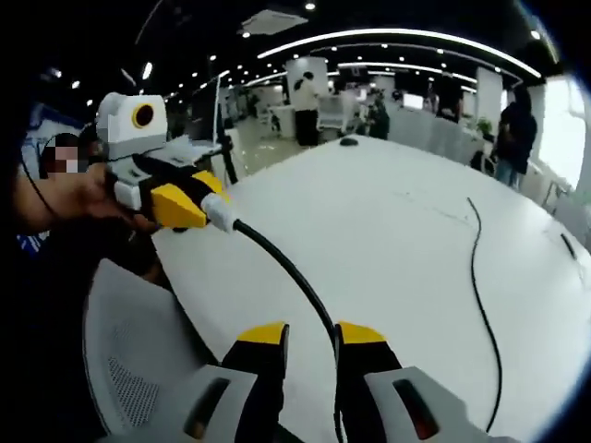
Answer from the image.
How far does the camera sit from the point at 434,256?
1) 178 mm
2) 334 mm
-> 2
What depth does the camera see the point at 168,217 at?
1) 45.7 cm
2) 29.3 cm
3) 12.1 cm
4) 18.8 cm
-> 3
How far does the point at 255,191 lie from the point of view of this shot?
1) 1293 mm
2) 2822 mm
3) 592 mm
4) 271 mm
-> 3
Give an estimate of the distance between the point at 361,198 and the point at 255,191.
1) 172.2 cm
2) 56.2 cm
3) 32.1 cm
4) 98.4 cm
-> 3
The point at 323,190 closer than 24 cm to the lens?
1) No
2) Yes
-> 1
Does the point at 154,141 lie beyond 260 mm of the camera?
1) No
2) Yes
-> 1
